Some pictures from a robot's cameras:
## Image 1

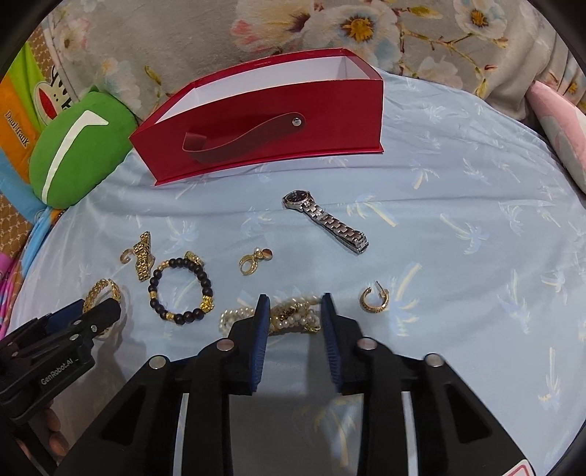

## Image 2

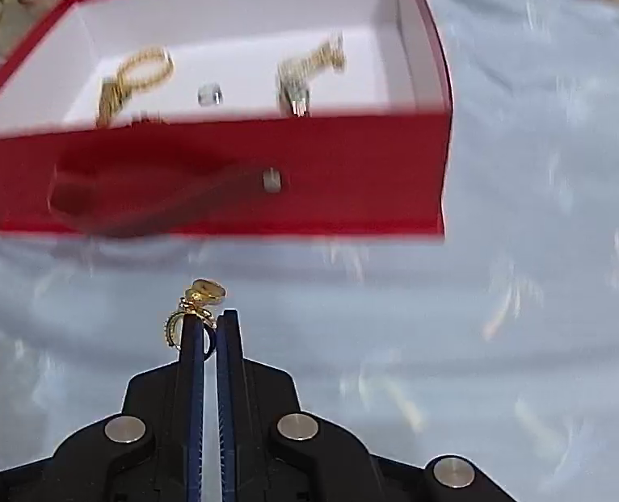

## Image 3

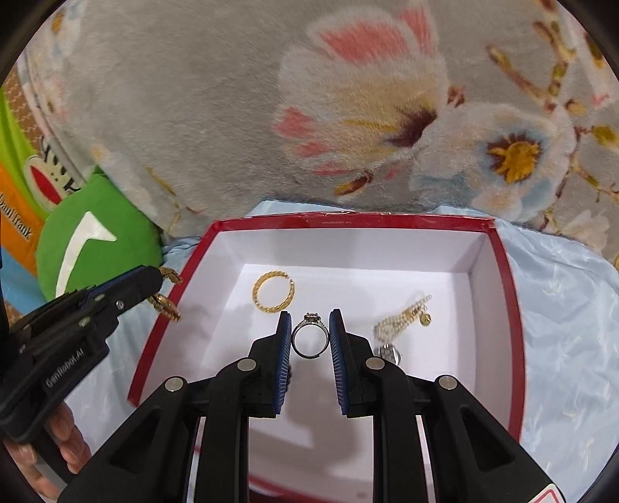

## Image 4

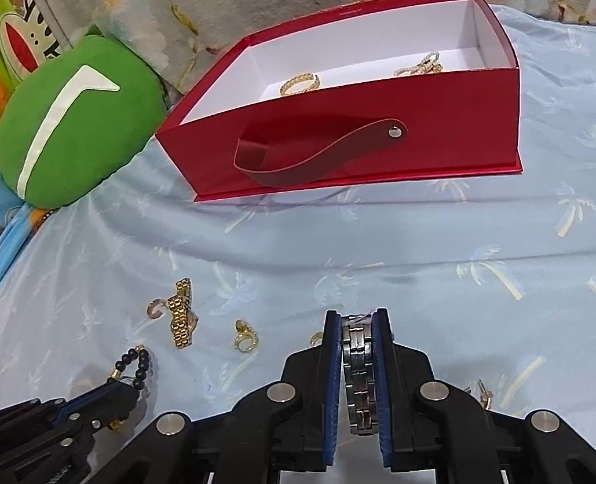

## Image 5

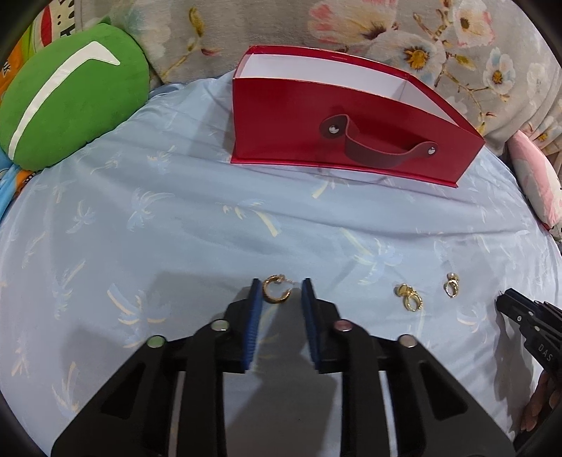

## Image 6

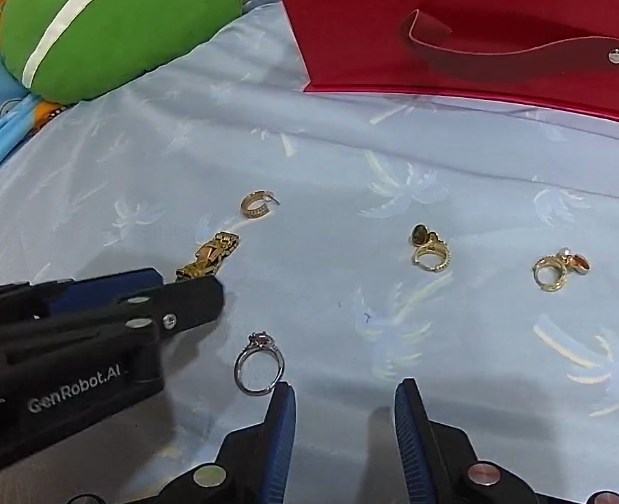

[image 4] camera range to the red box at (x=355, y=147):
26.2 cm
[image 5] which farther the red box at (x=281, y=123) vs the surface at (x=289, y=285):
The red box at (x=281, y=123)
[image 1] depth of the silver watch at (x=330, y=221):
17.8 cm
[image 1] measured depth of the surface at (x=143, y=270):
17.7 cm
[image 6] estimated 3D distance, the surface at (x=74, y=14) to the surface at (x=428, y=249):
54.7 cm
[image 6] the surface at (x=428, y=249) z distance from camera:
17.8 cm
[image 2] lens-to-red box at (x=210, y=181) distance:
26.2 cm
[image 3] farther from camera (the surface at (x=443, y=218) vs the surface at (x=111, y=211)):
The surface at (x=111, y=211)
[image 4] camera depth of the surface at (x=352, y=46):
43.1 cm
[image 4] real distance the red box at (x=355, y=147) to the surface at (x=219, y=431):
23.1 cm
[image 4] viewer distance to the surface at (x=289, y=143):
29.1 cm
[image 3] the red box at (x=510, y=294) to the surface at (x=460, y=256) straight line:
9.3 cm
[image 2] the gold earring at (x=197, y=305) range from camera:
13.5 cm
